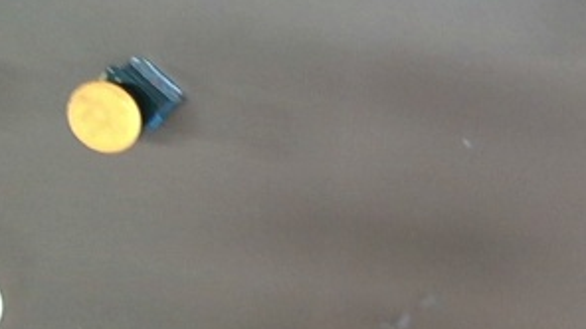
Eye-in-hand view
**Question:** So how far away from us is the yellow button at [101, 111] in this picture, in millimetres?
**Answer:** about 414 millimetres

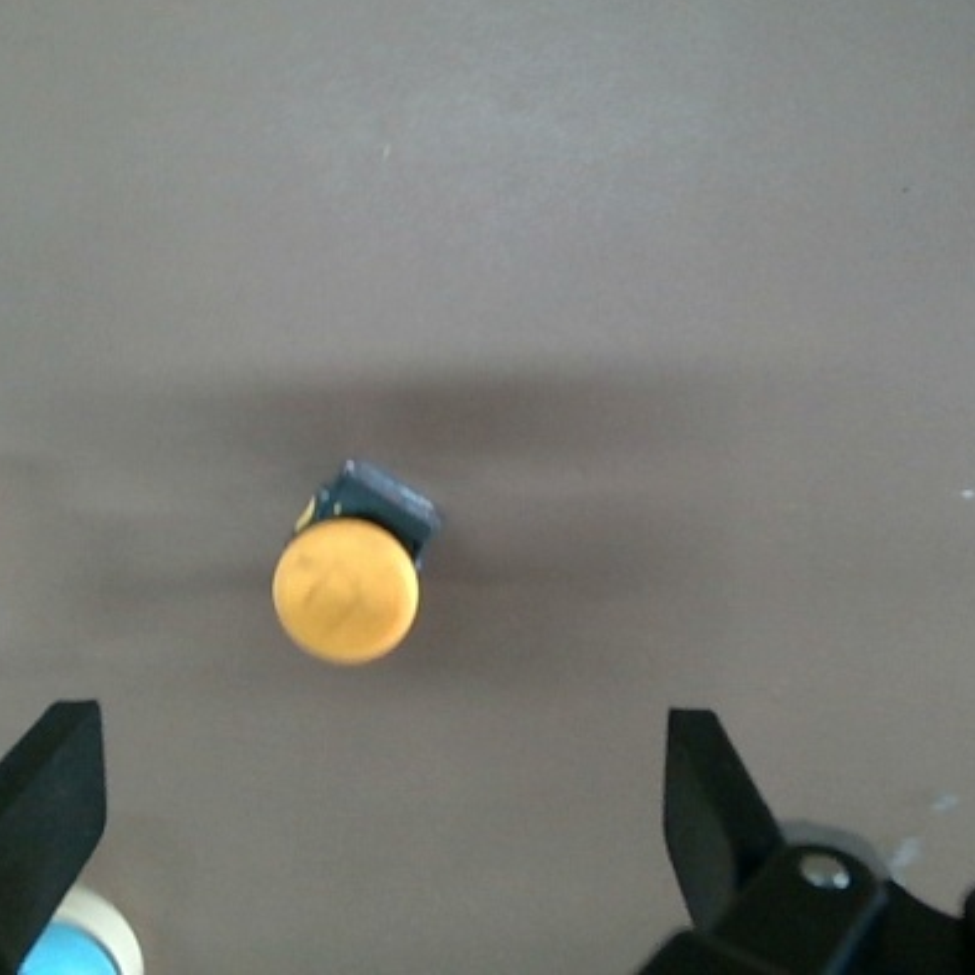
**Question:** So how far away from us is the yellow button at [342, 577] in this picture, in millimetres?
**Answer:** about 256 millimetres

